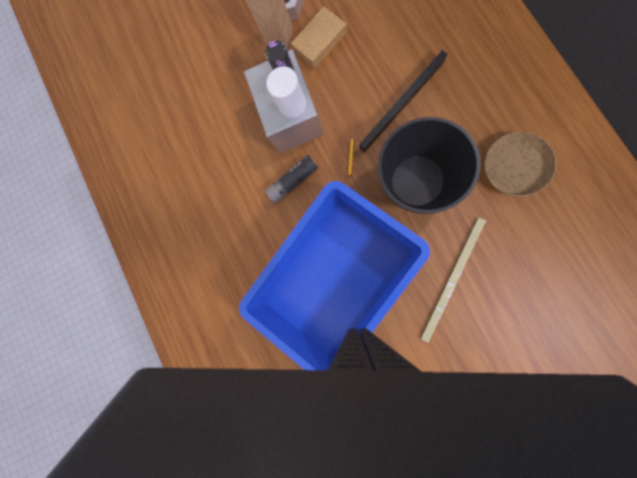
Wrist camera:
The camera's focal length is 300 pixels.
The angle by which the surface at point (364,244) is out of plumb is 90°.
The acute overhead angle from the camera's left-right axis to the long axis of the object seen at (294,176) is 38°.
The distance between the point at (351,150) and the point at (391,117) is 6.0 cm.
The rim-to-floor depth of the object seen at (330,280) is 6.3 cm.
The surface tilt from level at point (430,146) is 71°.
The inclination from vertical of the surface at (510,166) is 90°.
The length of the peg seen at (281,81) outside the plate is 4.4 cm.
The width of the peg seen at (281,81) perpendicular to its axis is 3.1 cm.
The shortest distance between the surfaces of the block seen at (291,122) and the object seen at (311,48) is 1.8 cm.
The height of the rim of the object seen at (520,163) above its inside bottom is 1.3 cm.
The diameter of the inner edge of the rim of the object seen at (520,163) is 7.0 cm.
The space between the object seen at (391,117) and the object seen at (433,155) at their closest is 3.3 cm.
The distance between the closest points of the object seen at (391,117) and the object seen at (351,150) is 0.7 cm.
